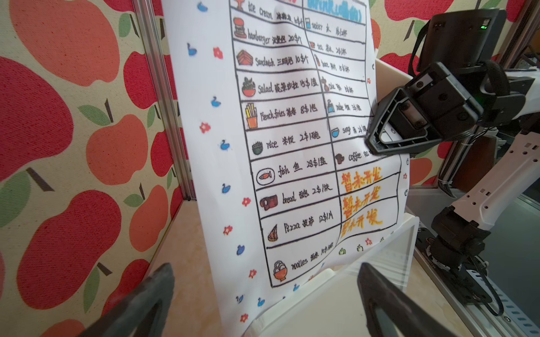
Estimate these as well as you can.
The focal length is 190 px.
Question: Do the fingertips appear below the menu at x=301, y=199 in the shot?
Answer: yes

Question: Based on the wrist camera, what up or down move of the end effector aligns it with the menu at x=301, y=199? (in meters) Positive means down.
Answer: -0.001

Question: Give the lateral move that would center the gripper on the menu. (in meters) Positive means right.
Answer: 0.026

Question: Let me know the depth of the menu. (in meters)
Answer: 0.144

